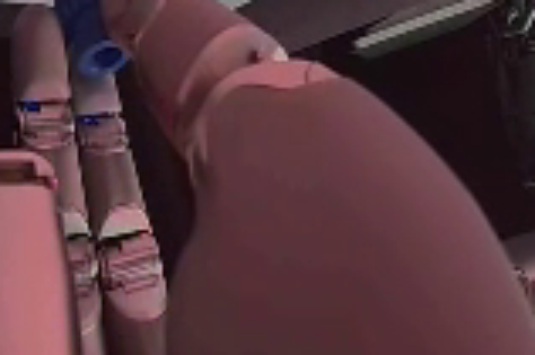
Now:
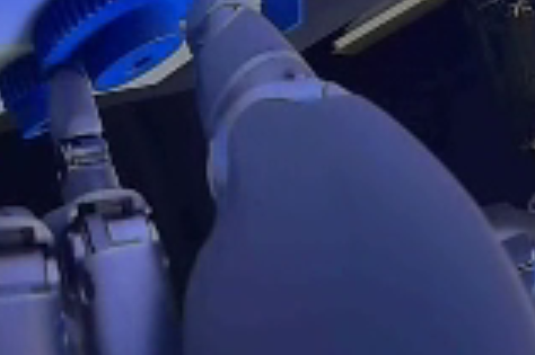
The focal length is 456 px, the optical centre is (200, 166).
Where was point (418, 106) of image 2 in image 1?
[427, 123]
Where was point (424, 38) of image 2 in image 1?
[442, 57]
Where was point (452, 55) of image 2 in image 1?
[467, 80]
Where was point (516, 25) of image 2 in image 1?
out of view
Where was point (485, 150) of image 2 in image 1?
[488, 181]
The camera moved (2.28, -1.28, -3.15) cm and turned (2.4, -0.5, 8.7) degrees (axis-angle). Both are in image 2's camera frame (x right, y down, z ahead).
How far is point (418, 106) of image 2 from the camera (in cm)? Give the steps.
Match in image 1: (427, 123)
Lens distortion: too large to triangulate
Depth by eye ≈ 235.1 cm
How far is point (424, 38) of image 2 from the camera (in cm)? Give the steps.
Match in image 1: (442, 57)
Lens distortion: too large to triangulate
Depth by eye ≈ 231.7 cm
